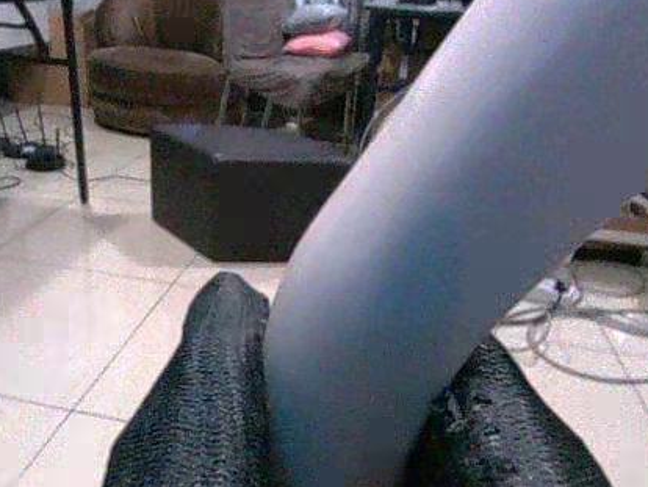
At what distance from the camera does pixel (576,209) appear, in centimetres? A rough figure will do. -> 6cm
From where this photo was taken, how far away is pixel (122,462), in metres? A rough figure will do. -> 0.06m
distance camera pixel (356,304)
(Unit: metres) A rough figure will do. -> 0.07m
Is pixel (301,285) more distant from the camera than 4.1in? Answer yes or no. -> no
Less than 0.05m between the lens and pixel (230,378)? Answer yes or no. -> no
